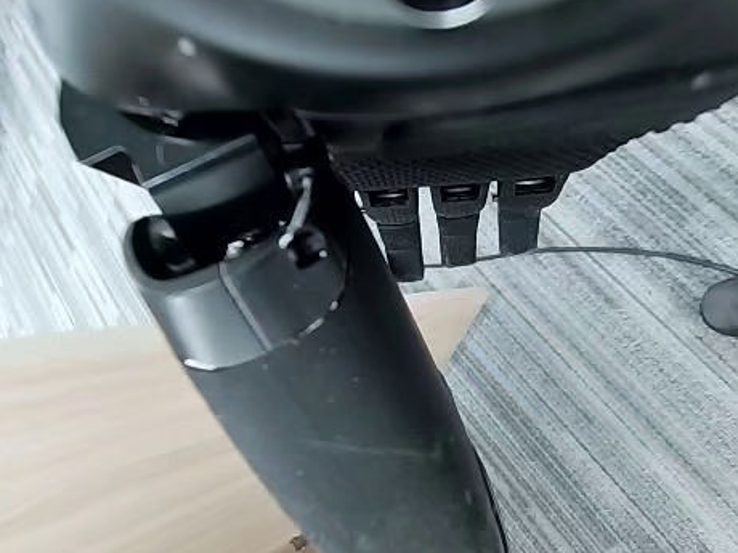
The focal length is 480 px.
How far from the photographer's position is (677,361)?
56.0 centimetres

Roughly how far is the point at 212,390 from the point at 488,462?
729mm

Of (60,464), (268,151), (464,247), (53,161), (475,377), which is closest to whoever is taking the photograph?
(268,151)

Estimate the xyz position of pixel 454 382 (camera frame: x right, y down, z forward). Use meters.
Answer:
(0.136, 0.168, 0.750)

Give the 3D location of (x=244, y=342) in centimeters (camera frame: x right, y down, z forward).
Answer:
(-1.6, 0.9, 6.3)

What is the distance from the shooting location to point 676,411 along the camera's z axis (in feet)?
1.835

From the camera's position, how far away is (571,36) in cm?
4.7

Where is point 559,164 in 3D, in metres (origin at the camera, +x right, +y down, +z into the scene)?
(0.030, -0.017, 0.076)

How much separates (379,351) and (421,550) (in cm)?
3.8

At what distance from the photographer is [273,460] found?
7.2 centimetres

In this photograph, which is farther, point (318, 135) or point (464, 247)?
point (464, 247)

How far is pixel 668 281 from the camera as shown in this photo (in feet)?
1.855

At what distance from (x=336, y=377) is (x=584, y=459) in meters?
0.670

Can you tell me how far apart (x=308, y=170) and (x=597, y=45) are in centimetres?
3.5

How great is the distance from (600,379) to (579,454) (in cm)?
11.0

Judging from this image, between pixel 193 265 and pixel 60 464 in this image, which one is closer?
pixel 193 265

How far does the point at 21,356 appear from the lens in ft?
0.807

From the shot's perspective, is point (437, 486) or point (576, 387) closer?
point (437, 486)

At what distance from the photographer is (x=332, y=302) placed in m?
0.065

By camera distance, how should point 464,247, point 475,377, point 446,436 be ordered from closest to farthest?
point 446,436
point 464,247
point 475,377

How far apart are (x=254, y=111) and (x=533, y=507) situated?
749mm

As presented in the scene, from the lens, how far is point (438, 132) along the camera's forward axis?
6.2cm

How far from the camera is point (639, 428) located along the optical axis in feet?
1.913
